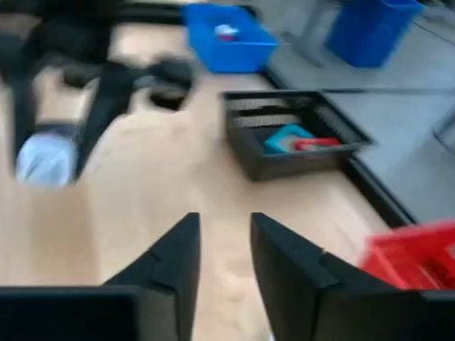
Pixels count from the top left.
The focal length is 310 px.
Prompt: Looking at the black basket, how wide is it?
Response: 0.154 m

Prompt: Quick one: depth of the black basket?
Response: 0.386 m

